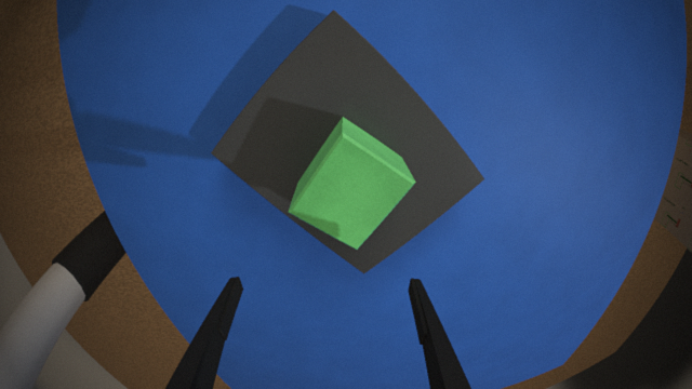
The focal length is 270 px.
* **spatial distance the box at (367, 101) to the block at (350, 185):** 5 cm
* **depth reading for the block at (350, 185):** 13 cm
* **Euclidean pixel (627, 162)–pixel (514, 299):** 22 cm
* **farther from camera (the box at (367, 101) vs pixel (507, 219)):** Pixel (507, 219)
